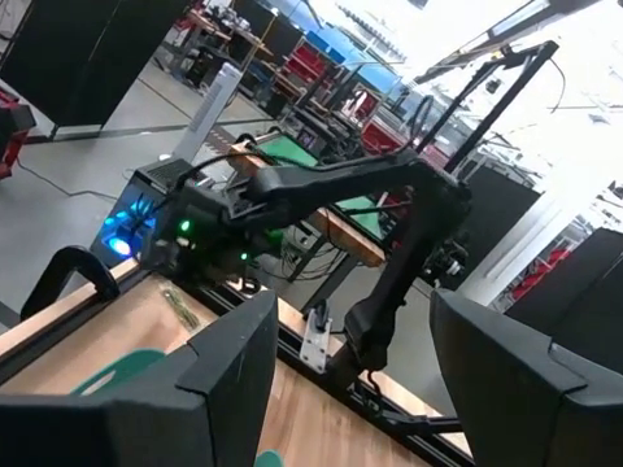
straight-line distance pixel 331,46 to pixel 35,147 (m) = 3.35
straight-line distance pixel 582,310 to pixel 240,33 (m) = 4.41
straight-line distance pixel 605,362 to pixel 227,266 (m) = 2.81
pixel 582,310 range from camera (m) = 2.96
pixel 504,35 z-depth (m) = 3.12
